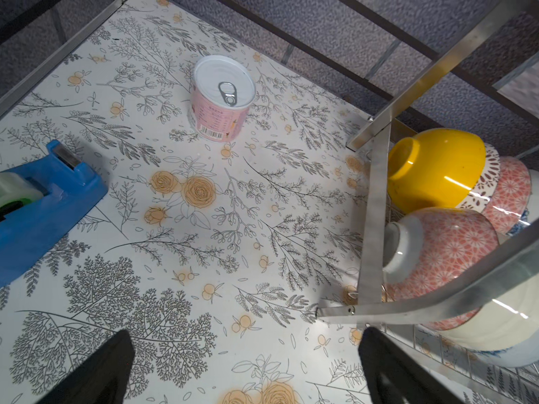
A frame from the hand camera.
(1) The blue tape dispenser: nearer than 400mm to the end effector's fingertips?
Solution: Yes
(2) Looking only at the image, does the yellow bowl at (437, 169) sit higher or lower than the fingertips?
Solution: Higher
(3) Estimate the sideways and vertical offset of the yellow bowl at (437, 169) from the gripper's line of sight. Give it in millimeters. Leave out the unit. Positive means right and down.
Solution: [210, -8]
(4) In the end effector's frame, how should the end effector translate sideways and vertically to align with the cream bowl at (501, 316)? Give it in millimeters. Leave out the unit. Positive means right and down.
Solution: [211, 73]
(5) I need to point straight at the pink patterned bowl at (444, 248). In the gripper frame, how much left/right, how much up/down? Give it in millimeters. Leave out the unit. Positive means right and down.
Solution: [168, 29]
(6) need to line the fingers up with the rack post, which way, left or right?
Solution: right
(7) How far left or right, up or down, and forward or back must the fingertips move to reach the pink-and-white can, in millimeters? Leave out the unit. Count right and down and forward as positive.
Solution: [-25, -69, 220]
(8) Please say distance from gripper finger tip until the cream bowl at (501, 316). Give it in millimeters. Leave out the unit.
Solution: 234
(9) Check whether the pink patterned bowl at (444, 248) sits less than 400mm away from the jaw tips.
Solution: Yes
